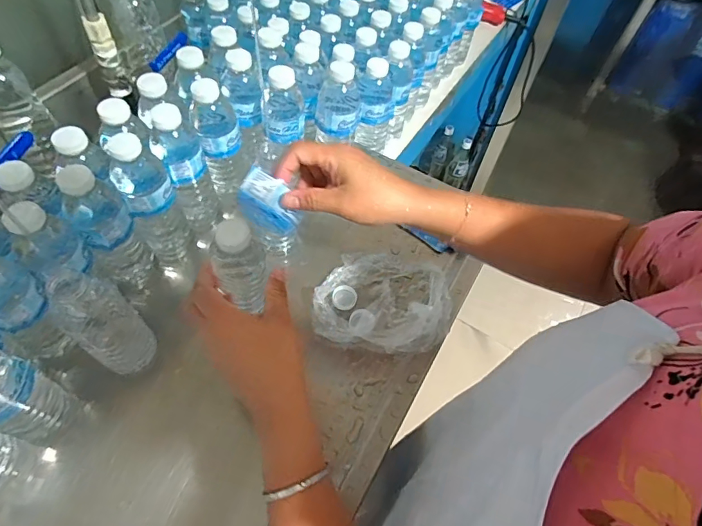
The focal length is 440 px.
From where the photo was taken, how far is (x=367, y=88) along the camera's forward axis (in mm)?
692

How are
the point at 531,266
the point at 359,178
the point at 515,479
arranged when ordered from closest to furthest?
the point at 515,479, the point at 359,178, the point at 531,266

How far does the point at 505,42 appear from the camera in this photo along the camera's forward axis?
3.818 ft

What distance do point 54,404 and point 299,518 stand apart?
32.6 centimetres

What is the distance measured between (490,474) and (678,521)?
0.306ft

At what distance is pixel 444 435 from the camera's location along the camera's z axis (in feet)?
1.260

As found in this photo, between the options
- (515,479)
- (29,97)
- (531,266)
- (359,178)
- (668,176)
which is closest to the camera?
(515,479)

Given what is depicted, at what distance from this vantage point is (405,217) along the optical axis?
38.7 centimetres

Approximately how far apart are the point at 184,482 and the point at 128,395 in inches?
5.37

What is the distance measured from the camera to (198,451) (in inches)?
18.60

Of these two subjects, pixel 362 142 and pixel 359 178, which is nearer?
pixel 359 178

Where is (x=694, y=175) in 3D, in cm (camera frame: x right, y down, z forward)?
(147.6, -37.7, 187.7)

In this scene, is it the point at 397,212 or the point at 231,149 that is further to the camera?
the point at 231,149

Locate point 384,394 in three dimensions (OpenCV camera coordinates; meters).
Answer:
(0.039, 0.150, 0.504)

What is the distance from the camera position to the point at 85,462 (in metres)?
0.472

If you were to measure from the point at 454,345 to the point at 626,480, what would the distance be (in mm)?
1340

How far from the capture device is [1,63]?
0.486 meters

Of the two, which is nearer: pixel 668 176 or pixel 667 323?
pixel 667 323

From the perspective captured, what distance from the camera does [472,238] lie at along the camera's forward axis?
40.7cm

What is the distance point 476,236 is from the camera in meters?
0.406

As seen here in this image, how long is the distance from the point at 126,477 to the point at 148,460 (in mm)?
24

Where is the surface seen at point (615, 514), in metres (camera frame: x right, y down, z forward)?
(0.114, 0.108, 0.189)

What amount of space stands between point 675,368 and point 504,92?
143.6 centimetres
